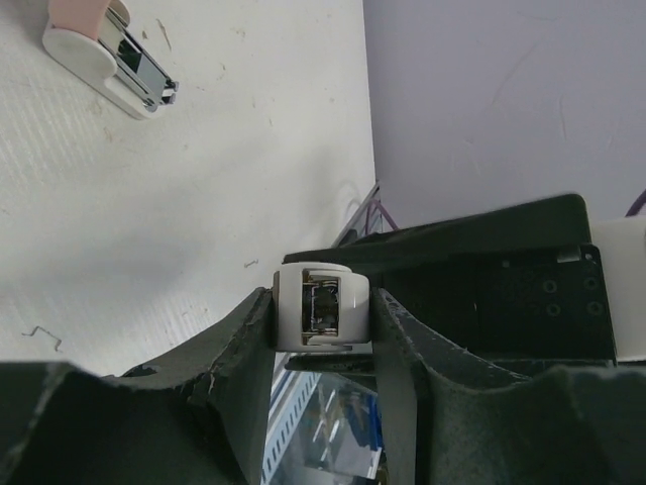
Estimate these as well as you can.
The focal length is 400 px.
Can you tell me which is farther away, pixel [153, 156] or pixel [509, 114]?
Pixel [509, 114] is further away.
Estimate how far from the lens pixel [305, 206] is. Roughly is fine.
It's roughly 415 millimetres from the lens.
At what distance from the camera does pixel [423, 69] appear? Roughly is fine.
650 millimetres, roughly.
